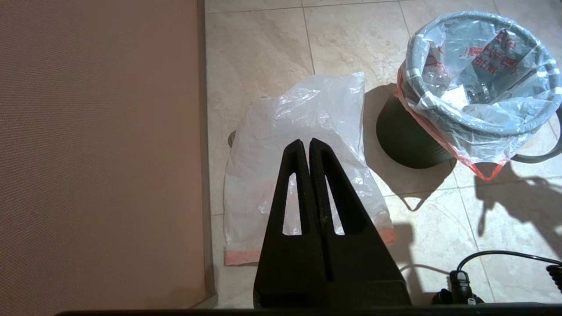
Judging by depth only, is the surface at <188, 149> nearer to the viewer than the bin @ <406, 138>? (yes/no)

Yes.

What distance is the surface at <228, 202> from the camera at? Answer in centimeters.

59.4 cm.

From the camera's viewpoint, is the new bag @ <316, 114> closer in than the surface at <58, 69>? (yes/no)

No.

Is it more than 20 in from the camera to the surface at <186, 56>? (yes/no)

Yes.

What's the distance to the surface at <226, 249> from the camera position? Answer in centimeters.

59.8 cm.

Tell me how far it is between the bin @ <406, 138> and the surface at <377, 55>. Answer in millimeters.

331 mm.

